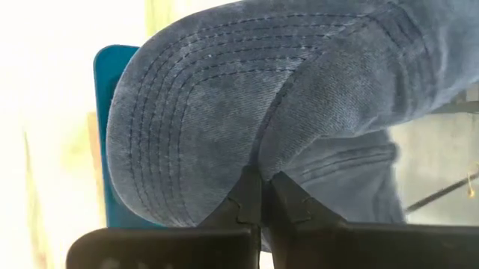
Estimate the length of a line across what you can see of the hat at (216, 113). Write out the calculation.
Real size ≈ 12.8 cm
Edges: (109, 115), (388, 111)
Apparent size = sqrt((388 - 109)^2 + (115 - 111)^2) = 279 px
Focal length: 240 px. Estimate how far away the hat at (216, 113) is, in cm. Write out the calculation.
Distance from the camera = focal length * real size / apparent size = 240 * 12.8 / 279 = 11.0 cm
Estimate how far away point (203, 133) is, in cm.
10.9
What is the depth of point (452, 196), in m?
2.57
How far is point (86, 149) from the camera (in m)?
0.23
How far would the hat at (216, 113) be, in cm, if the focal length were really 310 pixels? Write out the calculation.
Distance from the camera = focal length * real size / apparent size = 310 * 12.8 / 279 = 14.2 cm
